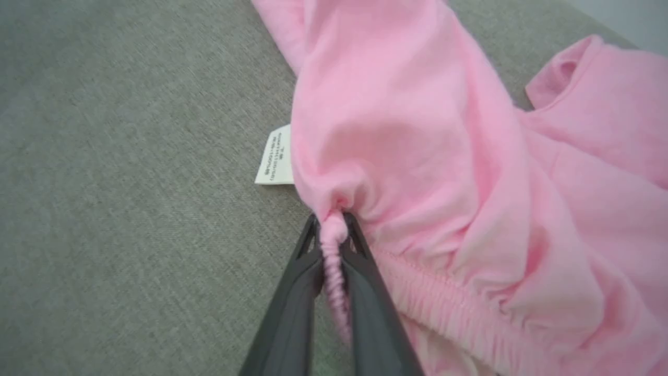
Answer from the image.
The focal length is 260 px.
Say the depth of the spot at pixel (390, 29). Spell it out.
twelve centimetres
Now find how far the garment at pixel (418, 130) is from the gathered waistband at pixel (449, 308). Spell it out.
seven centimetres
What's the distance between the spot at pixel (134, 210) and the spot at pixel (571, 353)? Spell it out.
twenty centimetres
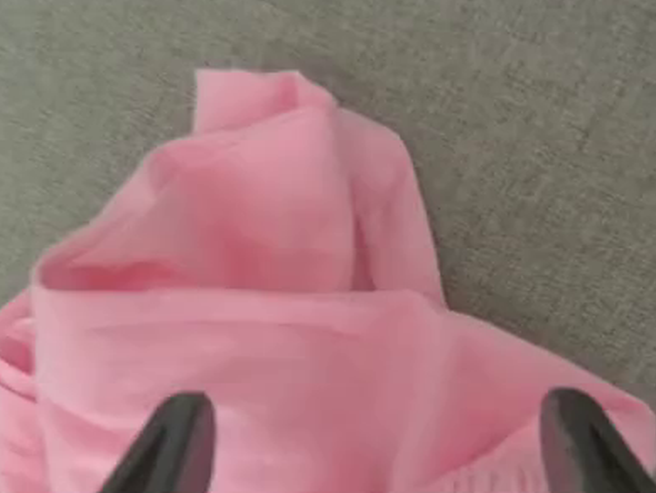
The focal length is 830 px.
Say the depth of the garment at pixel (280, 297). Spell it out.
seventeen centimetres
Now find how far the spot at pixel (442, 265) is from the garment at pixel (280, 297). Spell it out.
five centimetres
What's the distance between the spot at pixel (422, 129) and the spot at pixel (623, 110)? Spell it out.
five centimetres
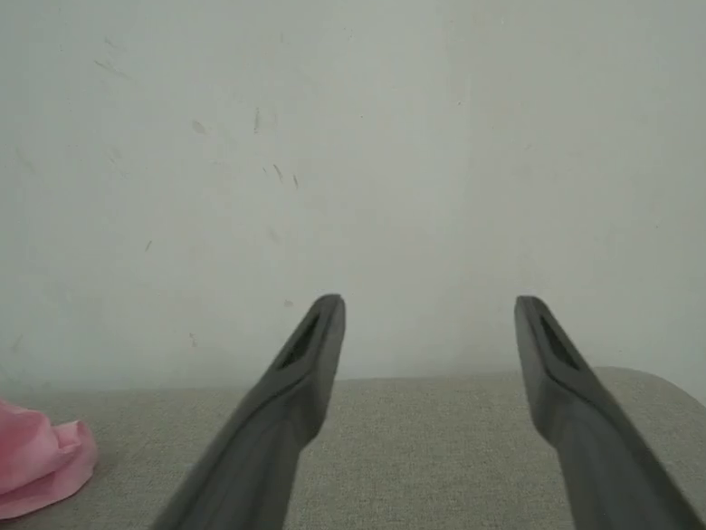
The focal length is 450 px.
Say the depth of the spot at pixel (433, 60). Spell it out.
forty-five centimetres
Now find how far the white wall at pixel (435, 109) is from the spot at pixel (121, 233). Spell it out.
thirty-eight centimetres
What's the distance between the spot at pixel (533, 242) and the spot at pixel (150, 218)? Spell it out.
forty-five centimetres
